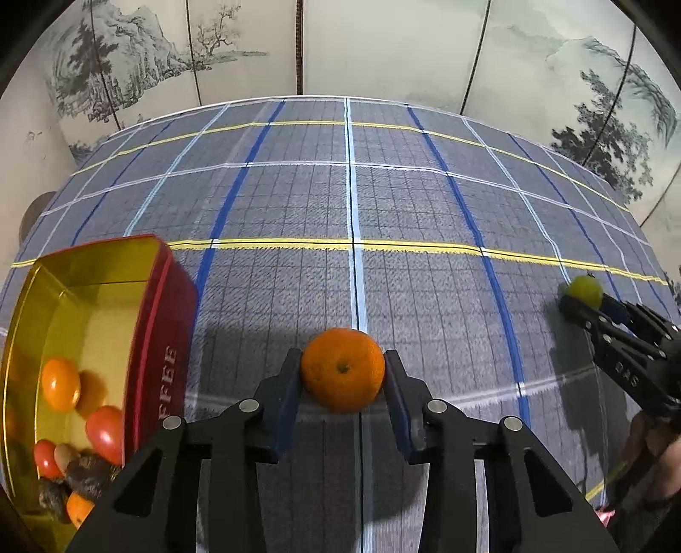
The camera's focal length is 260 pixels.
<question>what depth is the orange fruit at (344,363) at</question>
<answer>98 mm</answer>
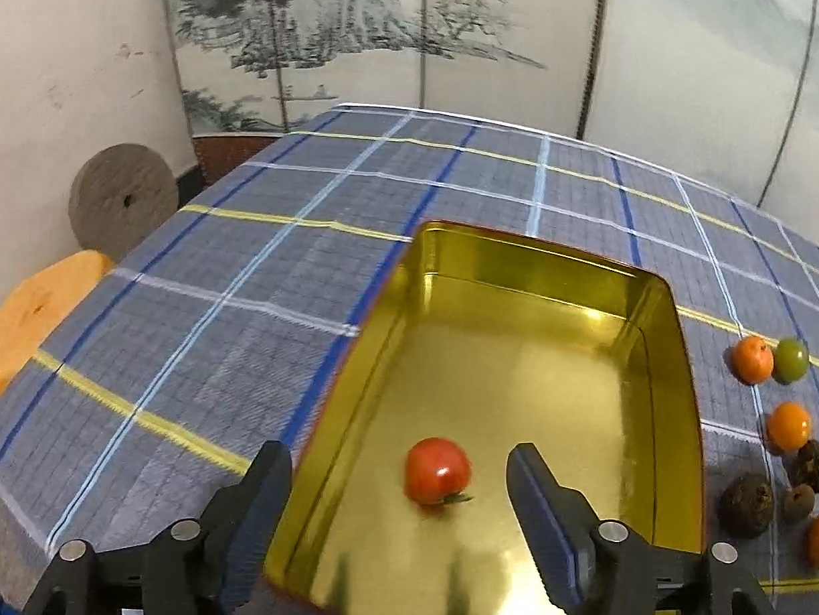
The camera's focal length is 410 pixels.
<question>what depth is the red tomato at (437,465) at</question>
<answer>178 mm</answer>
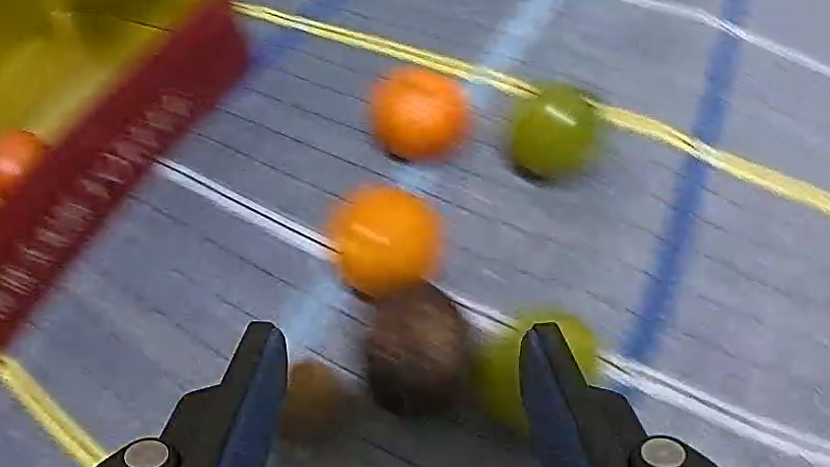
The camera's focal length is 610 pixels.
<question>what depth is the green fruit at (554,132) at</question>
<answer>210 mm</answer>
